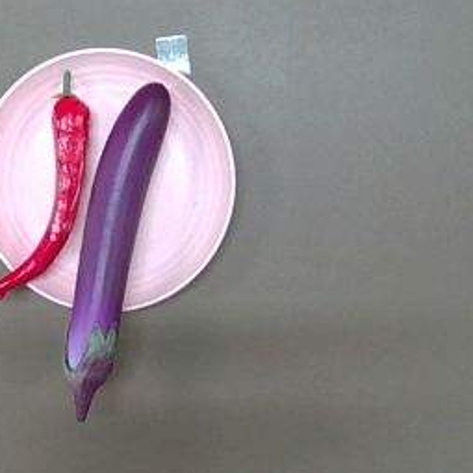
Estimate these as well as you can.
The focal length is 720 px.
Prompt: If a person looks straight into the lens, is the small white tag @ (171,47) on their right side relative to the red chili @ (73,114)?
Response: No

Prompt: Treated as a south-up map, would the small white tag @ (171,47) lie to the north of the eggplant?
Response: No

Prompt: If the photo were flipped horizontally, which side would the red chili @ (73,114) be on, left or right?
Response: Right

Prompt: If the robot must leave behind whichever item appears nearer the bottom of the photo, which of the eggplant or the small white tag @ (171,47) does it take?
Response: The small white tag

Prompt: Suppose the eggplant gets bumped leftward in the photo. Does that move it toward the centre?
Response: No

